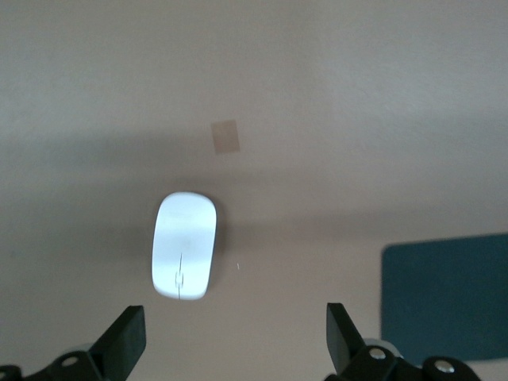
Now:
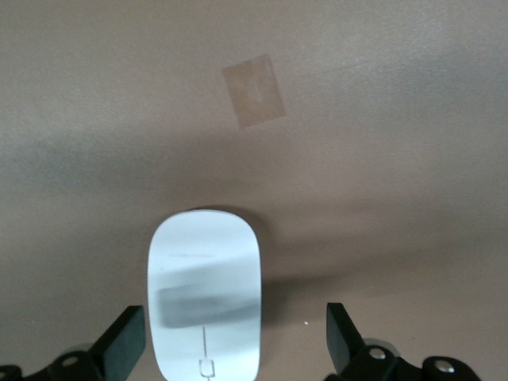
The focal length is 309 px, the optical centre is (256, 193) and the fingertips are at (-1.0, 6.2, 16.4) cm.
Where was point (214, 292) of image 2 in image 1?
[189, 238]
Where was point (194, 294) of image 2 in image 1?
[179, 237]
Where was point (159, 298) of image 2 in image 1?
[161, 235]
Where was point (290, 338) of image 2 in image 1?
[228, 275]
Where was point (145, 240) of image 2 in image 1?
[156, 204]
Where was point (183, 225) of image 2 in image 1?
[179, 200]
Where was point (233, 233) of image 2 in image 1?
[204, 210]
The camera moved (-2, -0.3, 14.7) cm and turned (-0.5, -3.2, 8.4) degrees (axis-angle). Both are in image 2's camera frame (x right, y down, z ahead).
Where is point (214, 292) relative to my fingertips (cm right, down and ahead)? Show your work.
Match in image 1: (189, 238)
Lens distortion: small
With the camera's turn undone = (189, 238) rotated by (0.5, 3.2, -8.4) degrees = (214, 243)
Shift in y = 243 − 292 = -49 px
Pixels from centre = 243 − 193 = 50 px
Depth = (focal length × move down − pixels from centre × move ahead) / shift = (309 × (-0.3) − 50 × 14.7) / (-49) = (-92.7 − 735) / (-49) = -827.7 / (-49) = 16.9 cm
Right of the camera = (x − centre x) × depth / focal length = (214 − 256) × 16.9 / 309 = -2.3 cm
Down from the camera = (y − centre y) × depth / focal length = (292 − 193) × 16.9 / 309 = 5.4 cm
Offset = (right, down, depth) − fingertips = (-2.3, 5.4, 16.9) − (-1.0, 6.2, 16.4) = (-1.3, -0.8, 0.5) cm
Between the fingers? maybe
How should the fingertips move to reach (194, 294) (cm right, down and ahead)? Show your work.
Match in image 1: (179, 237)
Lens distortion: small
With the camera's turn undone = (179, 237) rotated by (0.5, 3.2, -8.4) degrees = (204, 243)
Shift in y = 243 − 294 = -51 px
Pixels from centre = 243 − 193 = 50 px
Depth = (focal length × move down − pixels from centre × move ahead) / shift = (309 × (-0.3) − 50 × 14.7) / (-51) = (-92.7 − 735) / (-51) = -827.7 / (-51) = 16.2 cm
Right of the camera = (x − centre x) × depth / focal length = (194 − 256) × 16.2 / 309 = -3.3 cm
Down from the camera = (y − centre y) × depth / focal length = (294 − 193) × 16.2 / 309 = 5.3 cm
Offset = (right, down, depth) − fingertips = (-3.3, 5.3, 16.2) − (-1.0, 6.2, 16.4) = (-2.3, -0.9, -0.2) cm
Between the fingers? maybe
